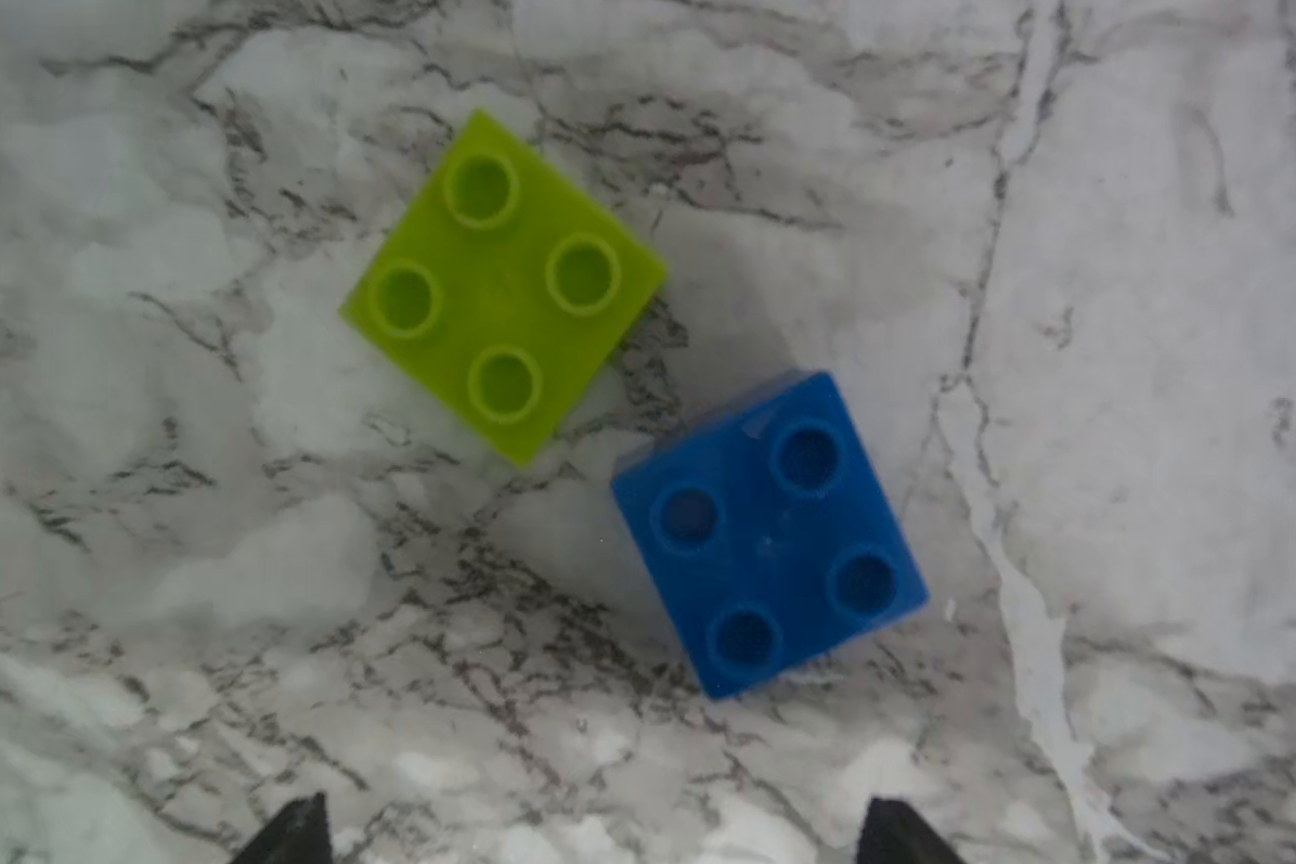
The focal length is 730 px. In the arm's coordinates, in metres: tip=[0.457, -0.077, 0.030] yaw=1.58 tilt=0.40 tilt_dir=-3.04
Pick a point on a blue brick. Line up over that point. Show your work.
Blue brick: pixel (767, 533)
Where the gripper would land: (587, 755)
Error right in the image ≈ 0.024 m
Error up in the image ≈ 0.037 m
Image right, in the arm's axes = (cos(yaw), sin(yaw)) = (cos(1.58), sin(1.58)) = (-0.009, 1.000)
Image up, in the arm's axes = (-sin(yaw), cos(yaw)) = (-1.000, -0.009)
Move = error right × image right + error up × image up = 0.024 × (-0.009, 1.000) + 0.037 × (-1.000, -0.009) = (-0.037, 0.024) m
Target = tip + move = (0.457, -0.077) + (-0.037, 0.024) = (0.420, -0.053) m
Length of the move = √((-0.037)² + 0.024²) = 0.044 m
Already lined up (within 0.02 m)? 0.044 ≥ 0.02, so no
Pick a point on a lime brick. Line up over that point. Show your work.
Lime brick: pixel (505, 284)
Where the gripper would land: (587, 755)
Error right in the image ≈ -0.009 m
Error up in the image ≈ 0.067 m
Image right, in the arm's axes = (cos(yaw), sin(yaw)) = (cos(1.58), sin(1.58)) = (-0.009, 1.000)
Image up, in the arm's axes = (-sin(yaw), cos(yaw)) = (-1.000, -0.009)
Move = error right × image right + error up × image up = -0.009 × (-0.009, 1.000) + 0.067 × (-1.000, -0.009) = (-0.067, -0.010) m
Target = tip + move = (0.457, -0.077) + (-0.067, -0.010) = (0.390, -0.087) m
Length of the move = √((-0.067)² + (-0.010)²) = 0.068 m
Already lined up (within 0.02 m)? 0.068 ≥ 0.02, so no
